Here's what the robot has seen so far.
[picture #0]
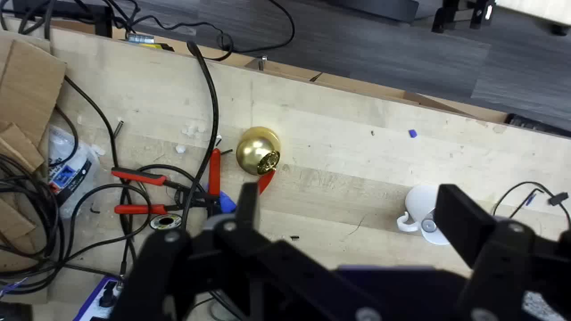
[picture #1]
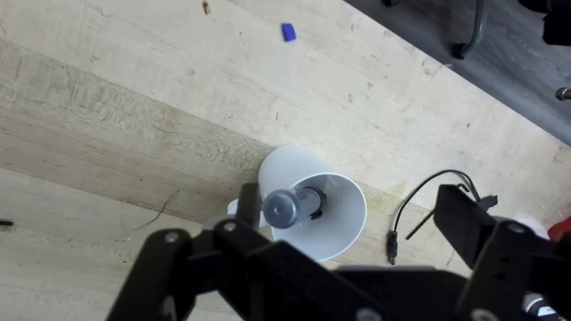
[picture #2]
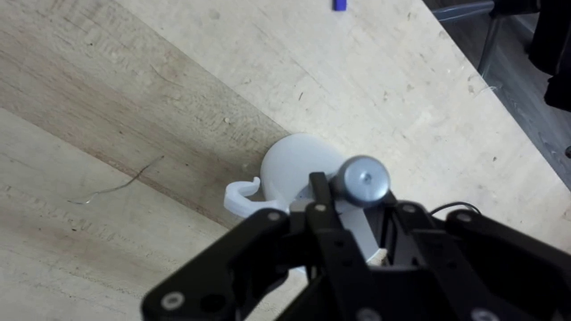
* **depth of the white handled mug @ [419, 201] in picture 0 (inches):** 21.4
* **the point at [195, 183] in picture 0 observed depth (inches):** 21.0
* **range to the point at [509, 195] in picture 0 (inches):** 22.8
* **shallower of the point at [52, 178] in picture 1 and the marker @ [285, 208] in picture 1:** marker @ [285, 208] in picture 1
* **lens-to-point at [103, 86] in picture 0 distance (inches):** 19.6
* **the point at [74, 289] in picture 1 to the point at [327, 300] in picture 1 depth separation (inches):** 8.6
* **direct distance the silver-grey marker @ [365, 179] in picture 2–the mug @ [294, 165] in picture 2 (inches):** 3.4
